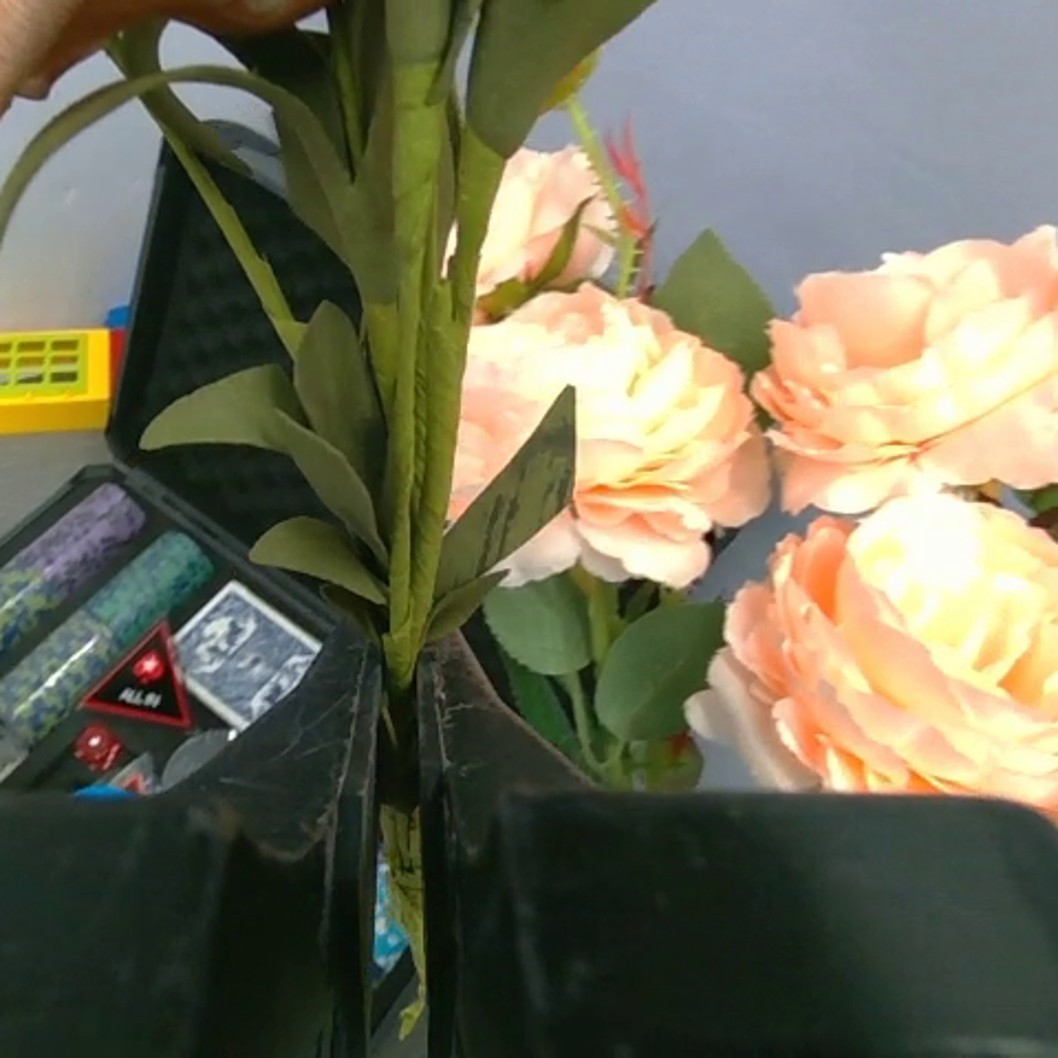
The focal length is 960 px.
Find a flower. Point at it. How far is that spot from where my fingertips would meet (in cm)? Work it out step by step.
Where the fingertips would meet: at (399, 640), depth: about 14.9 cm
Flower: at (962, 373), depth: about 15.8 cm
Forward = object depth - fingertip depth = 15.8 - 14.9 = 0.9 cm
Right of the fingertips: about 9.3 cm
Down from the fingertips: about -4.3 cm
Total distance = sqrt(forward^2 + right^2 + down^2) = sqrt(0.9^2 + 9.3^2 + (-4.3)^2) = 10.3 cm
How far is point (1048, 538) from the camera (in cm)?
15.6
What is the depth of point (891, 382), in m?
0.16
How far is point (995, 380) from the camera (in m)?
0.16
